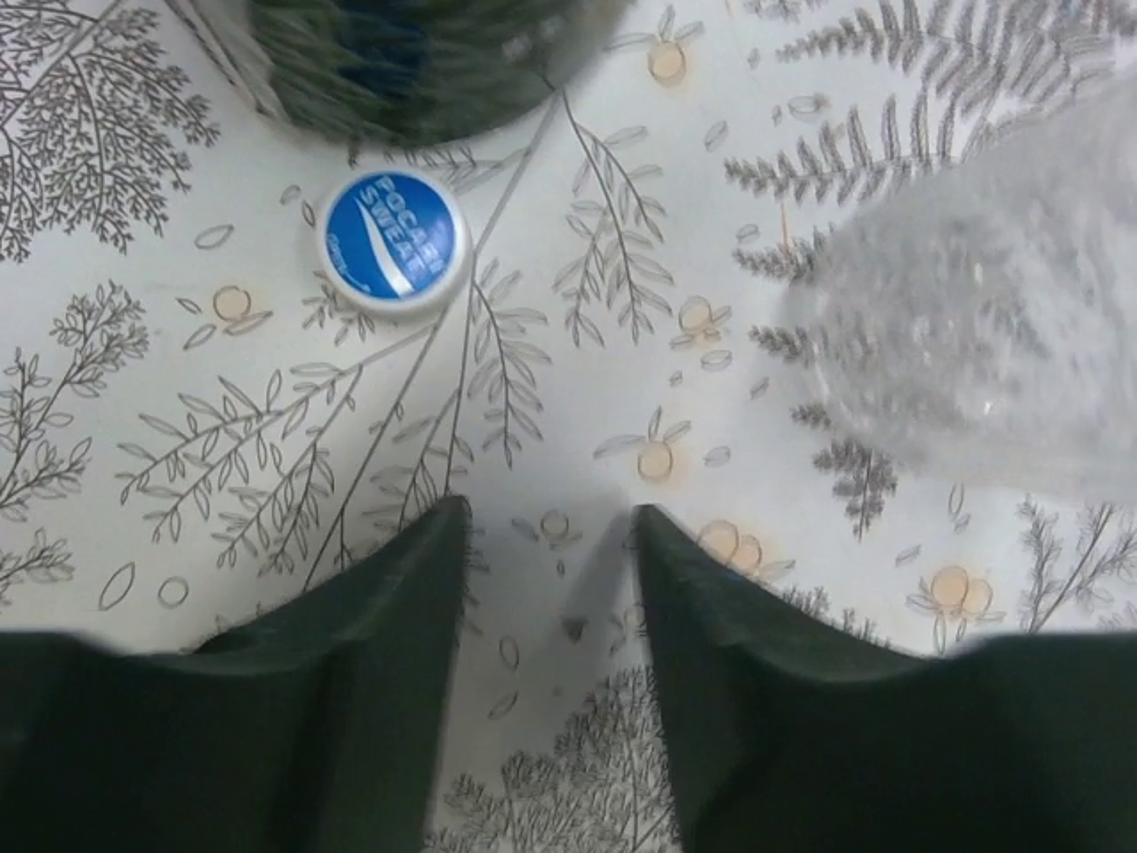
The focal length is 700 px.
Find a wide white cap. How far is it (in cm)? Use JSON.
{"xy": [393, 231], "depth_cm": 13.3}
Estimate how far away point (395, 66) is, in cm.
11.0
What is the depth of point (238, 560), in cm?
14.8
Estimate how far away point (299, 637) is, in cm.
7.6
